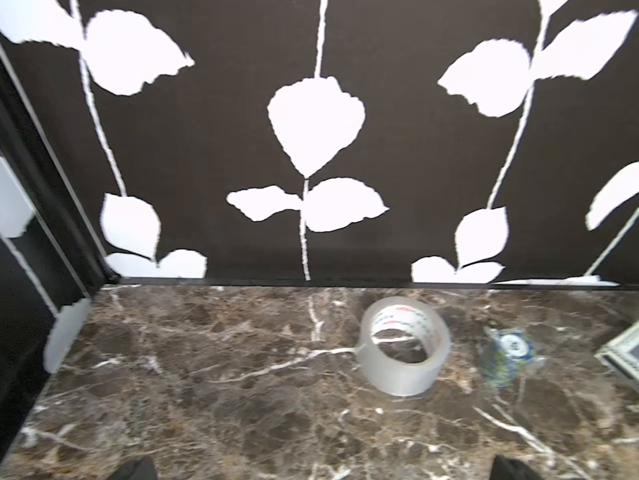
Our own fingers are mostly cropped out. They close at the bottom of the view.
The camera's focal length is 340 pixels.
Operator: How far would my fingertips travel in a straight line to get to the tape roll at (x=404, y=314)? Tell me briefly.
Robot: Roughly 33.0 centimeters.
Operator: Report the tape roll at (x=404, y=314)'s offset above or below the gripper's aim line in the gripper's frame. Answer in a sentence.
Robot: You'd move 12.9 centimeters down.
